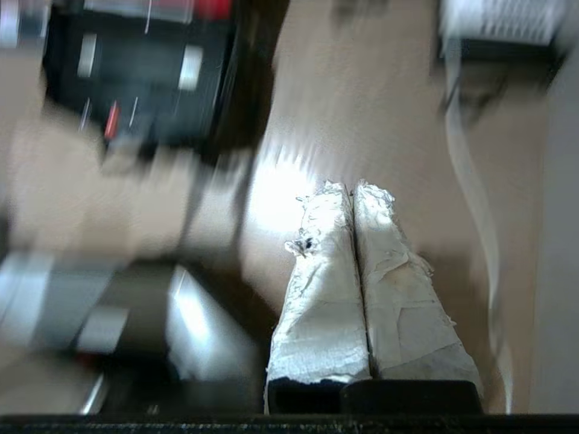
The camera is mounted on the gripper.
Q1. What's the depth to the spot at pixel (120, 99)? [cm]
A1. 65.1 centimeters.

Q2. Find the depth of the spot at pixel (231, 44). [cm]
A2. 61.9 centimeters.

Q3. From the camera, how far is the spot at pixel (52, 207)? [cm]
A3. 82.6 centimeters.

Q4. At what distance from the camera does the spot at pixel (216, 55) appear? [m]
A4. 0.624 meters.

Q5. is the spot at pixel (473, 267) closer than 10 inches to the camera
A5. Nope.

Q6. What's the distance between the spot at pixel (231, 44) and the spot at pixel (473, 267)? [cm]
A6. 58.0 centimeters.

